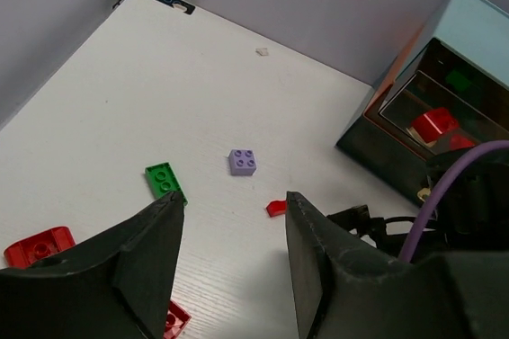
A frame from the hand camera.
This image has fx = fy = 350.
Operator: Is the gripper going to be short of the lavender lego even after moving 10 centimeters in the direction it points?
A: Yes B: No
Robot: A
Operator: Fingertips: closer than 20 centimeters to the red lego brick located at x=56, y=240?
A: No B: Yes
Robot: A
